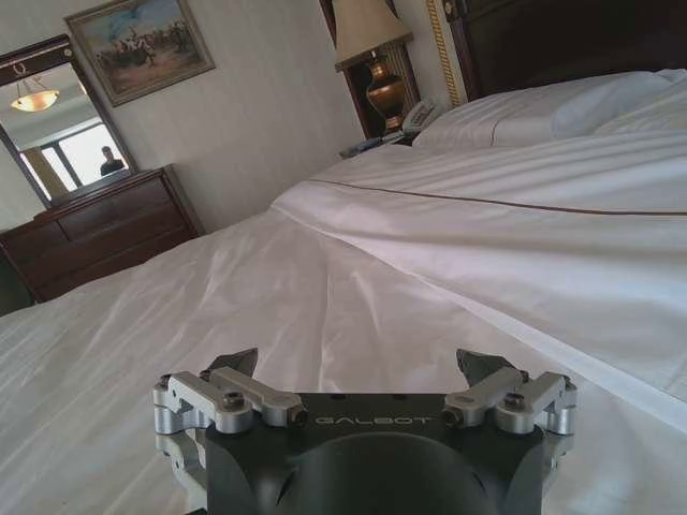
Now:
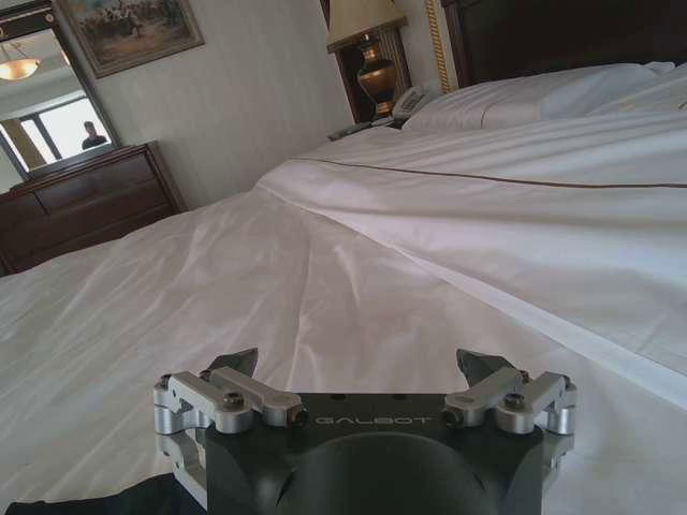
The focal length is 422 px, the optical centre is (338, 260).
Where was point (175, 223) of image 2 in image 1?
[194, 248]
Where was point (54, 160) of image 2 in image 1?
[74, 187]
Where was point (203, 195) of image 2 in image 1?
[219, 219]
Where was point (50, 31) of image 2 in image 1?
[69, 65]
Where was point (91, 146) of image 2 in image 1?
[109, 171]
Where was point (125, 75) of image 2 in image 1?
[140, 102]
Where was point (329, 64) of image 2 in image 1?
[337, 82]
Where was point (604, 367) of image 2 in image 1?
[630, 402]
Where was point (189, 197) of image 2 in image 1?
[206, 221]
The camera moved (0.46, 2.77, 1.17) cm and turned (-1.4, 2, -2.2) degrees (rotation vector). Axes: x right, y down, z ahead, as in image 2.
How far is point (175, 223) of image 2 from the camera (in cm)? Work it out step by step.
In image 1: (194, 248)
Lens distortion: small
Corrected for the turn = (194, 248) rotated by (1.4, -2, 2.2) degrees = (178, 232)
Parallax in y = 232 − 223 = 9 px, too small to triangulate
Depth by eye ≈ 138.1 cm
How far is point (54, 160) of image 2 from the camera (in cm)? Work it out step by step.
In image 1: (74, 187)
Lens distortion: small
Corrected for the turn = (74, 187) rotated by (1.4, -2, 2.2) degrees = (55, 164)
Parallax in y = 164 − 160 = 4 px, too small to triangulate
Depth by eye ≈ 298.2 cm
